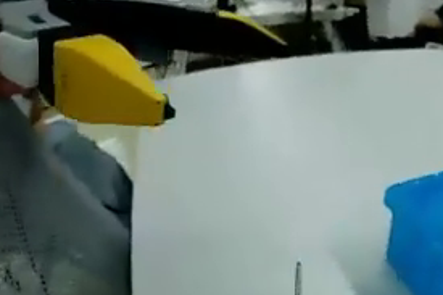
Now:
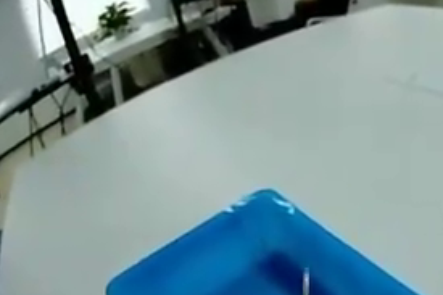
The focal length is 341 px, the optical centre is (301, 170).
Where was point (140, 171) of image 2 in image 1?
[322, 121]
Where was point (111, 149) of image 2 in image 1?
[276, 95]
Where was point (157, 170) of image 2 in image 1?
[341, 124]
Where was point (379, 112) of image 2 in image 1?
out of view
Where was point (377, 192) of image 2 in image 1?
out of view
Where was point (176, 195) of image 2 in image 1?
[372, 150]
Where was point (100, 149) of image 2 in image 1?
[261, 91]
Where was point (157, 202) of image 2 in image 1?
[352, 150]
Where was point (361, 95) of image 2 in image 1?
out of view
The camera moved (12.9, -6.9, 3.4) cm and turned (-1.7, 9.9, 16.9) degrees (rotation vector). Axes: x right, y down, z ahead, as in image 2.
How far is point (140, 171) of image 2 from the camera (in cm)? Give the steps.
In image 1: (322, 121)
Lens distortion: too large to triangulate
Depth ≈ 38.4 cm
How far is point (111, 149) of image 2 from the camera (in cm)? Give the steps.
In image 1: (276, 95)
Lens distortion: too large to triangulate
Depth ≈ 46.1 cm
